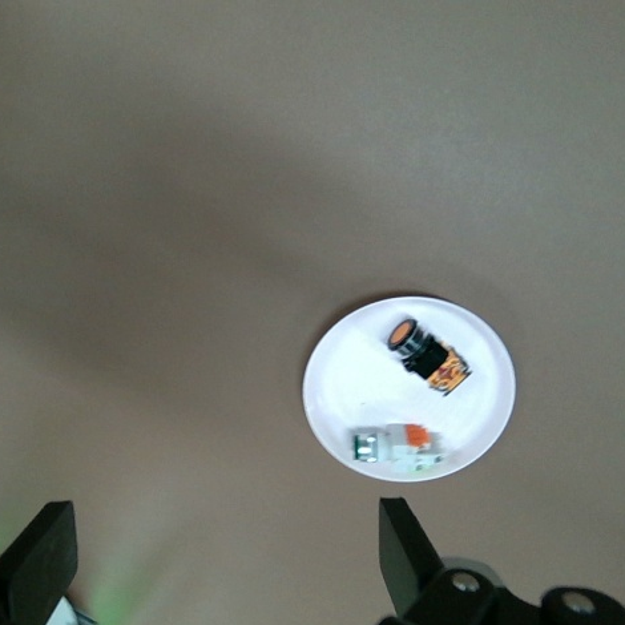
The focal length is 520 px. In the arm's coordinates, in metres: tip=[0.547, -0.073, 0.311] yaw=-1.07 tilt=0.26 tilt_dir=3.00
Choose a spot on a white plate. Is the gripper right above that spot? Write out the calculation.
White plate: pixel (357, 386)
Spot straight below the gripper: (300, 276)
Error right in the picture ≈ 0.055 m
Error up in the picture ≈ -0.103 m
Picture right, in the arm's axes = (cos(yaw), sin(yaw)) = (cos(-1.07), sin(-1.07)) = (0.480, -0.877)
Picture up, in the arm's axes = (-sin(yaw), cos(yaw)) = (0.877, 0.480)
Move = error right × picture right + error up × picture up = 0.055 × (0.480, -0.877) + (-0.103) × (0.877, 0.480) = (-0.064, -0.098) m
Goal = tip + move = (0.547, -0.073) + (-0.064, -0.098) = (0.483, -0.171) m
Distance to move = √((-0.064)² + (-0.098)²) = 0.117 m
Lined up (within 0.02 m)? 0.117 ≥ 0.02, so no
